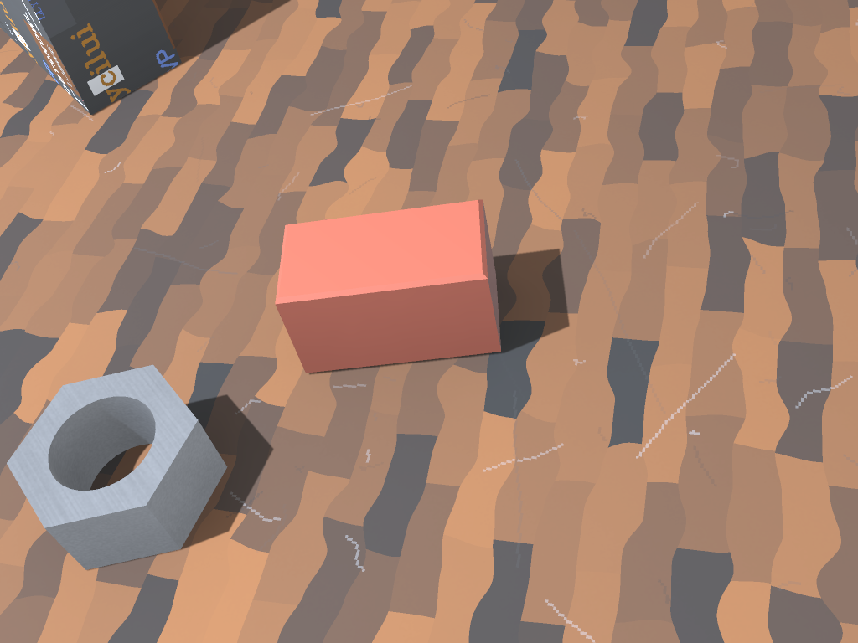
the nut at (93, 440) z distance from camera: 23.2 centimeters
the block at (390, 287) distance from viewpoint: 22.1 centimeters
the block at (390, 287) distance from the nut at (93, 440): 8.1 centimeters
